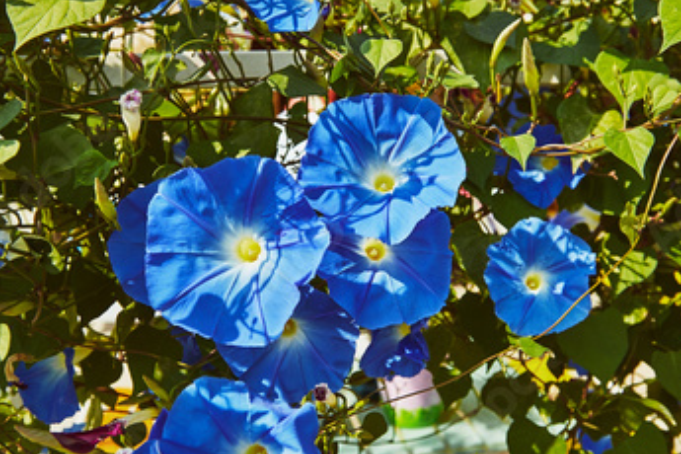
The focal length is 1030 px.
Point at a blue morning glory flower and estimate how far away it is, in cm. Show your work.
Location: (229, 249)
Edges: (164, 316), (295, 182)
Span in pixels = sqrt((295 - 164)**2 + (316 - 182)**2) = 187 px
Real span ~ 8.7 cm
Depth = focal length * real span / span in pixels = 1030 * 8.7 / 187 = 47.9 cm
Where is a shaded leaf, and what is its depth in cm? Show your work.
Location: (48, 6)
Edges: (6, 10), (103, 0)
Span in pixels = sqrt((103 - 6)**2 + (10 - 0)**2) = 98 px
Real span ~ 4.6 cm
Depth = focal length * real span / span in pixels = 1030 * 4.6 / 98 = 48.3 cm
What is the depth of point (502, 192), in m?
0.609
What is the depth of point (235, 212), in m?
0.489
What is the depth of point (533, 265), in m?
0.570
